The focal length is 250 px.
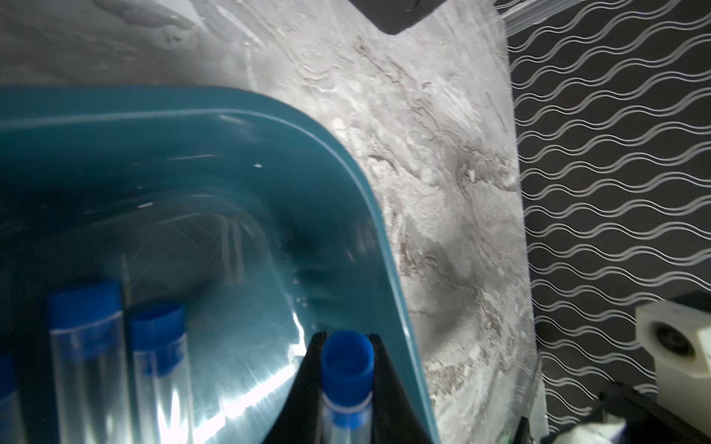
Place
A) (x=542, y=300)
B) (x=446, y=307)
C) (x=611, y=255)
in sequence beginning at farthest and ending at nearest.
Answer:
(x=542, y=300), (x=611, y=255), (x=446, y=307)

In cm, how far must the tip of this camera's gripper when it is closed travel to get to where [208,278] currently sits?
6.6

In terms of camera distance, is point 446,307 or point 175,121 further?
point 446,307

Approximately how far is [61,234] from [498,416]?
51.0cm

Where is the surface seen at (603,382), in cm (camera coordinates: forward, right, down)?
(51.6, 52.8, 33.4)

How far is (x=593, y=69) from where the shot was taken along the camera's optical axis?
0.50m

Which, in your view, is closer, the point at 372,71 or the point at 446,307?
the point at 372,71

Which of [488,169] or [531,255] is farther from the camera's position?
[531,255]

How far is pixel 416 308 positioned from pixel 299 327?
0.428 feet

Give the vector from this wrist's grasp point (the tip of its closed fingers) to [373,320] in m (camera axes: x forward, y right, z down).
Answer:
(0.015, 0.010, -0.005)

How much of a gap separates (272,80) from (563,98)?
660 mm

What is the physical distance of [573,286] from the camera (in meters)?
0.54

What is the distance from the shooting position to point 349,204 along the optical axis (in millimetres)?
94

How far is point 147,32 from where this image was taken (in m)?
0.10

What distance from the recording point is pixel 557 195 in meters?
0.55

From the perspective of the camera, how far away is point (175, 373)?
0.09 metres

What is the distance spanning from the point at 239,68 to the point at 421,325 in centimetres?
23.5

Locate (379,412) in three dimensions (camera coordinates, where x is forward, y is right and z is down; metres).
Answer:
(0.062, 0.007, 0.047)

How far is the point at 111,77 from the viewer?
0.300ft

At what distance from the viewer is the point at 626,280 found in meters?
0.48

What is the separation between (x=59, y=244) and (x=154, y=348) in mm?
42

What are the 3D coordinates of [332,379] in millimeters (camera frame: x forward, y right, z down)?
(65, -5, 41)

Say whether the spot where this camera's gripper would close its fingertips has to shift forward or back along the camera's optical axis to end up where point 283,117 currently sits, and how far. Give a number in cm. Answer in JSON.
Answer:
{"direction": "back", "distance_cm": 2.8}

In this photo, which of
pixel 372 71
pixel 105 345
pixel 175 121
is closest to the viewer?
pixel 175 121

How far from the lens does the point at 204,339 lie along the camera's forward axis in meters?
0.10

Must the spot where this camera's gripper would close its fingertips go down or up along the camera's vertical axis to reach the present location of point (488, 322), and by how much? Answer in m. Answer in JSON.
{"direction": "down", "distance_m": 0.101}

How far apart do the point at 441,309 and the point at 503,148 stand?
0.36m
